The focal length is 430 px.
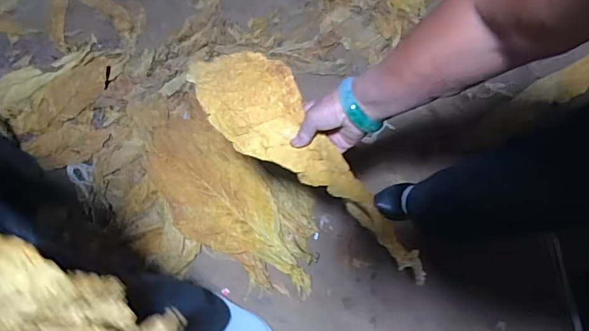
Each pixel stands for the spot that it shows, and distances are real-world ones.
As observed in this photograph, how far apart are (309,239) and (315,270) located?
2.95 inches

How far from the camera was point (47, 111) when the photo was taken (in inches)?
46.26

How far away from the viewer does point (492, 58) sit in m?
0.378

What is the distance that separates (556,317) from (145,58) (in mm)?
1234

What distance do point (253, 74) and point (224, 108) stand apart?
6.5cm

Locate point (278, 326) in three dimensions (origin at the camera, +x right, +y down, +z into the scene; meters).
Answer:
(-0.036, 0.365, 0.972)

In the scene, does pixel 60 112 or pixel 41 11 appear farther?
pixel 41 11

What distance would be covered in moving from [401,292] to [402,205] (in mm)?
201

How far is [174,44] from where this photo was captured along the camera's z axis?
1266mm

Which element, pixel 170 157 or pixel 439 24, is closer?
pixel 439 24

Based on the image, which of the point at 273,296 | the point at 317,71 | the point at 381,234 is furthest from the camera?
the point at 317,71

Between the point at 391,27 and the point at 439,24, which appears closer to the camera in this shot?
the point at 439,24

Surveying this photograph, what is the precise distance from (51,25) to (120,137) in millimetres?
498

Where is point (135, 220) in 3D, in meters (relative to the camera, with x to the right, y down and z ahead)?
(-0.390, 0.135, 1.057)

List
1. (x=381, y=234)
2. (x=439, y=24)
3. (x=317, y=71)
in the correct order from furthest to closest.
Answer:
(x=317, y=71), (x=381, y=234), (x=439, y=24)

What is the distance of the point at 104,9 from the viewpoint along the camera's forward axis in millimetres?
1358

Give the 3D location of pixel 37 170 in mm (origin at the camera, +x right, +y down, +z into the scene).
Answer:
(-657, 12, 1099)

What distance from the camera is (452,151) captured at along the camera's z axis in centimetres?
109.1

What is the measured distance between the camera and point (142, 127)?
115.5 cm

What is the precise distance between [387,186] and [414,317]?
310mm

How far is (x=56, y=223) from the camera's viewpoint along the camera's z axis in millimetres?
1040

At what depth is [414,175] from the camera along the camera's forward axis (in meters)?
1.068

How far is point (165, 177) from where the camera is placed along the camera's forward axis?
107.3 centimetres
